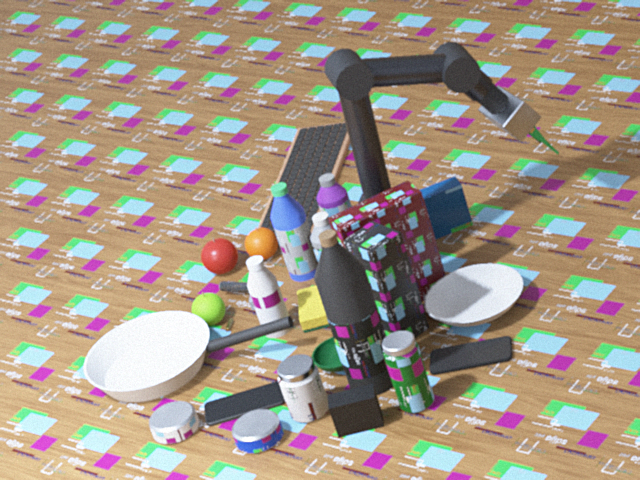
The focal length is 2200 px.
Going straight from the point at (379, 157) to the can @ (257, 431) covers 0.56 metres.
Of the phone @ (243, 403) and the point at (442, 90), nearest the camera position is the phone @ (243, 403).
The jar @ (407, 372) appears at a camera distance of 3.66 metres.
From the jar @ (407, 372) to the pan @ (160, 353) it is 0.61 metres.
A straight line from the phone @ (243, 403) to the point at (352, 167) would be 0.78 metres long.
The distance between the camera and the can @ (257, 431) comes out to 3.73 metres.
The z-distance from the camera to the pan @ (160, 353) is 4.08 metres.
